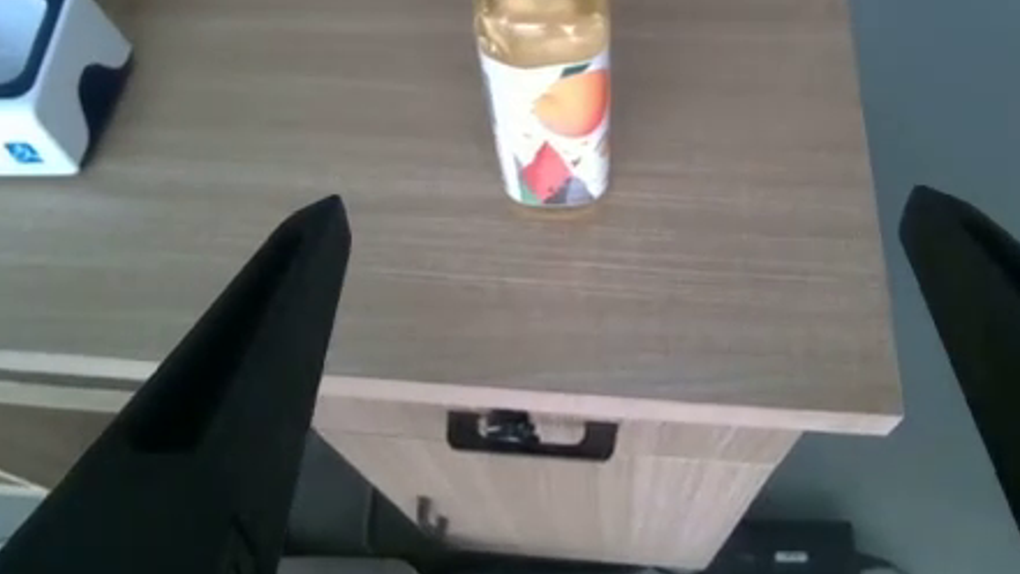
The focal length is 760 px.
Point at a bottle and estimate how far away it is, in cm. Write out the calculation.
Position in the image: (542, 3)
Endpoints: (479, 45), (607, 45)
Size in pixels = 607 - 479 = 128 px
True size: about 5.7 cm
Distance = focal length * true size / size in pixels = 760 * 5.7 / 128 = 33.8 cm
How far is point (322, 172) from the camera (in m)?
0.47
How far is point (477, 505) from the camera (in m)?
0.70
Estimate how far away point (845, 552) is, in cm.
98.1
